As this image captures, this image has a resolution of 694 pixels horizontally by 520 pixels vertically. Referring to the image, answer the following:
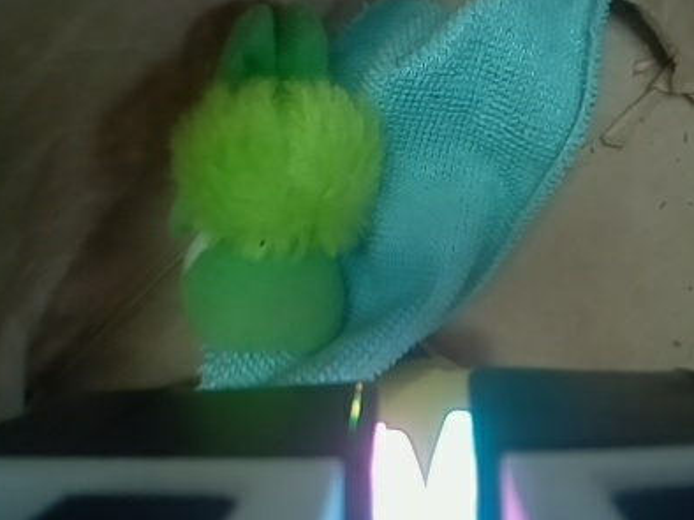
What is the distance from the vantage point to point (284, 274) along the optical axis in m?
0.126

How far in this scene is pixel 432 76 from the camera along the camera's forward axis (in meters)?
0.126

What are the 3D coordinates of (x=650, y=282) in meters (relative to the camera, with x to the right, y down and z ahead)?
(0.083, 0.007, 0.152)

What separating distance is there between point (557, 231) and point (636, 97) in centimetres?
4.1

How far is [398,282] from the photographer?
0.131 meters

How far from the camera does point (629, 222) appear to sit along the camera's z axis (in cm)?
15.0

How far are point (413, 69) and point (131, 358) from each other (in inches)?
4.49

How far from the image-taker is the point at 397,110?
12.9 centimetres

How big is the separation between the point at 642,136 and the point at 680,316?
0.167 ft

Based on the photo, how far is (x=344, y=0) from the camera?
144mm

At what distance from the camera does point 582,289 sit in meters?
0.155

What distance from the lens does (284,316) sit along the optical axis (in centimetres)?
12.7

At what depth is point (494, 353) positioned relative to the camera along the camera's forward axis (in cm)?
16.0

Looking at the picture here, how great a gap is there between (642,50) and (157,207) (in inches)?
5.40

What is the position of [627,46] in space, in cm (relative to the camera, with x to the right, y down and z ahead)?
(7.3, -5.5, 14.1)

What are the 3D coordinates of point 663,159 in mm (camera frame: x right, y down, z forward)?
(84, -26, 146)
